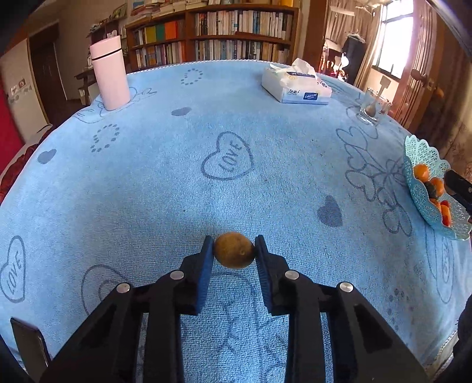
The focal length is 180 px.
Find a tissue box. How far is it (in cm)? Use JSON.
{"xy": [296, 88], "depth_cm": 27.4}
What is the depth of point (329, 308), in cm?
6.1
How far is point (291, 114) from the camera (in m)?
0.27
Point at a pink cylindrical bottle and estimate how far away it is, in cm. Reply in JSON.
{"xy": [109, 77], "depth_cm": 23.0}
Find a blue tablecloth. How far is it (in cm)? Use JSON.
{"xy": [165, 188], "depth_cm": 17.2}
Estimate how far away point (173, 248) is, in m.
0.14
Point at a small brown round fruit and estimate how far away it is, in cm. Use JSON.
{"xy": [234, 249], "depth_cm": 11.3}
